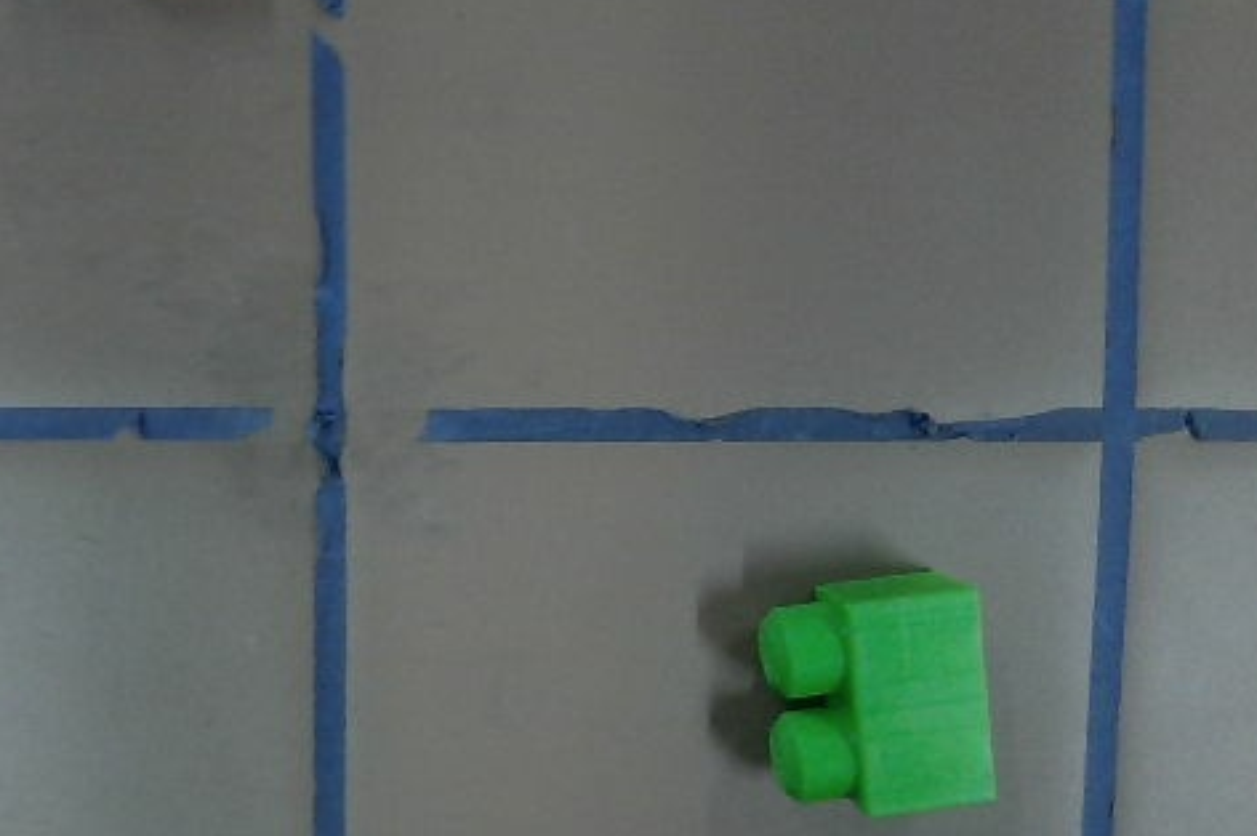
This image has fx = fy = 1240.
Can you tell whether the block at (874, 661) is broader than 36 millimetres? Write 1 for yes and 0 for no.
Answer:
1
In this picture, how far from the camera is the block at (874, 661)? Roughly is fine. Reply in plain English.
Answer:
346 millimetres, roughly.
